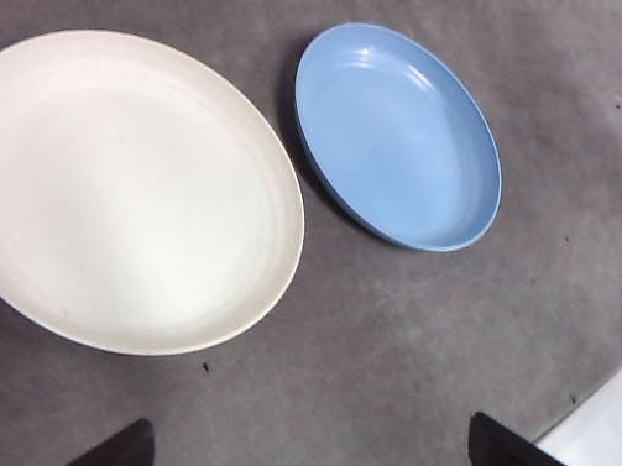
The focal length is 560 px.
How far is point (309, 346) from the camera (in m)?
0.370
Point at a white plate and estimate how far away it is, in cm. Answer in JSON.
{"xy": [116, 186], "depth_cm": 33.5}
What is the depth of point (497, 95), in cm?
57.5
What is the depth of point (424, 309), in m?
0.430
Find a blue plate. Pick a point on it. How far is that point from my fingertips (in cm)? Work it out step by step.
Where the fingertips would meet: at (317, 432), depth ≈ 12.3 cm
Blue plate: at (400, 130), depth ≈ 47.7 cm
Ahead = object depth - fingertip depth = 47.7 - 12.3 = 35.4 cm
Right of the fingertips ≈ 7.2 cm
Down from the fingertips ≈ -17.1 cm
Distance = sqrt(ahead^2 + right^2 + down^2) = sqrt(35.4^2 + 7.2^2 + (-17.1)^2) = 40.0 cm
